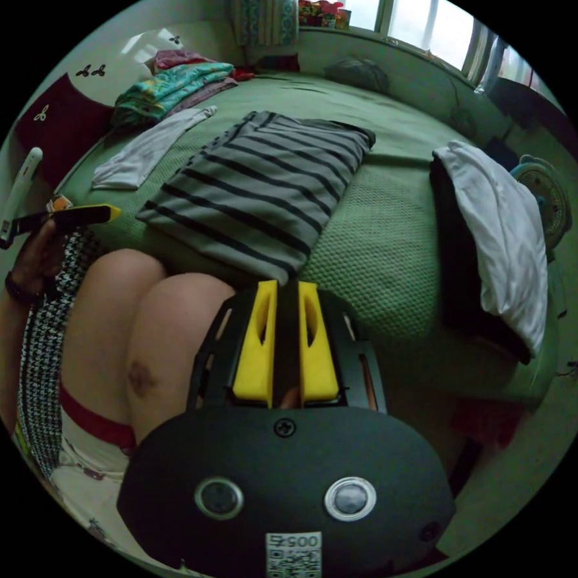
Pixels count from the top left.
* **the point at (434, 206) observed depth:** 26.9 cm.
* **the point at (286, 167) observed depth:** 23.6 cm.
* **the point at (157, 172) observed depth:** 31.0 cm.
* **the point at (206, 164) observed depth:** 23.0 cm.
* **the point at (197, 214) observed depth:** 22.1 cm.
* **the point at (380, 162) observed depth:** 31.4 cm.
